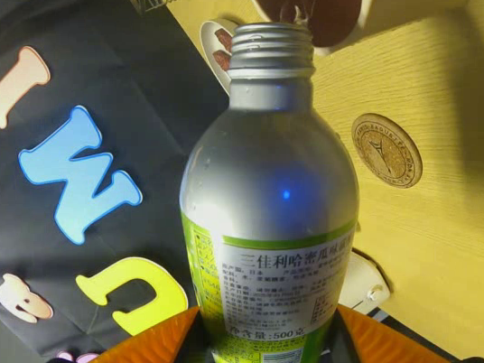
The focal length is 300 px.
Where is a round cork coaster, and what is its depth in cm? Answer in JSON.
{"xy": [387, 149], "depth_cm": 30.1}
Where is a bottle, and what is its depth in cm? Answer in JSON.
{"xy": [271, 179], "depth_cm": 7.9}
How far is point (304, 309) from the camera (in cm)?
9.8
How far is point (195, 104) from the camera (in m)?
0.703
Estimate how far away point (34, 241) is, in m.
0.672
